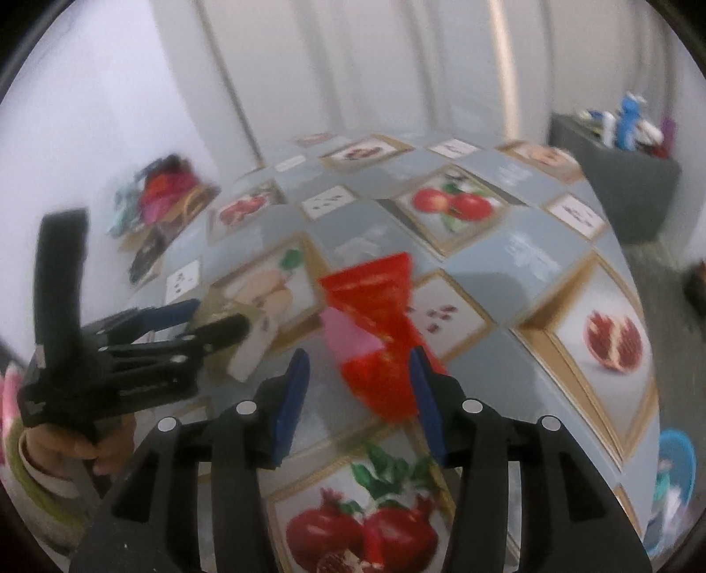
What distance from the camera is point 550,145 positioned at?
2.217 ft

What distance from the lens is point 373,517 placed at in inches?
4.01

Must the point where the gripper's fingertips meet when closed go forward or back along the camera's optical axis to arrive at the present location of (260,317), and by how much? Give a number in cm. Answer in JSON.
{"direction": "forward", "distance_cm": 5.1}

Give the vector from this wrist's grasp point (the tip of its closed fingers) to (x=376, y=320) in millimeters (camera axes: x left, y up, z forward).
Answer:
(-10, 23, 13)

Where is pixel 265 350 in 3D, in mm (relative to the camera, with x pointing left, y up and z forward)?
(65, -40, 184)

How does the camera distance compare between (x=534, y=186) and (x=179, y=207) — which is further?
(x=179, y=207)

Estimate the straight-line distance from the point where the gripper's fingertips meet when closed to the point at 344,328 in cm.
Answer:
2.5

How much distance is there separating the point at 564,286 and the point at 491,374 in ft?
0.298

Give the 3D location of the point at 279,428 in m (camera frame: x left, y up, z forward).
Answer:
(0.023, -0.040, 0.073)

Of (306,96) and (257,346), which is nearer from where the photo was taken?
(257,346)

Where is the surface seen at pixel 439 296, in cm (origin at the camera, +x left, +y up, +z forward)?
(-5.7, -0.1, 18.0)

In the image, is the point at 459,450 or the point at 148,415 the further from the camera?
the point at 148,415

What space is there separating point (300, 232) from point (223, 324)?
152mm

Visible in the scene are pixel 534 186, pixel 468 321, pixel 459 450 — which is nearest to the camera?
pixel 459 450

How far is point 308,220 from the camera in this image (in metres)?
0.288

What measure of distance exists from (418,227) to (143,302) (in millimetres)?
338

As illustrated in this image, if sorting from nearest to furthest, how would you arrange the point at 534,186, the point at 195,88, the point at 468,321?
the point at 468,321 < the point at 534,186 < the point at 195,88

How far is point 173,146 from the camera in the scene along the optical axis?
2.906ft

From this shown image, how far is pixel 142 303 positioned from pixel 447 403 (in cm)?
36.0

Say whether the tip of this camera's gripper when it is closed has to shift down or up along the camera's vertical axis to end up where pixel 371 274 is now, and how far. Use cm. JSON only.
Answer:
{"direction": "up", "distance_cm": 4.8}

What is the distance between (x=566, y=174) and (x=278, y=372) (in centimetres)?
37.6

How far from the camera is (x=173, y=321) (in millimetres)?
188

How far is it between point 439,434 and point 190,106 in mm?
1302

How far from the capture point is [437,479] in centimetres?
10.8

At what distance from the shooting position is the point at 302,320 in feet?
0.649

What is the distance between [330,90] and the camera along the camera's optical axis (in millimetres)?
854

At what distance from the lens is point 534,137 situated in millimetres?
688
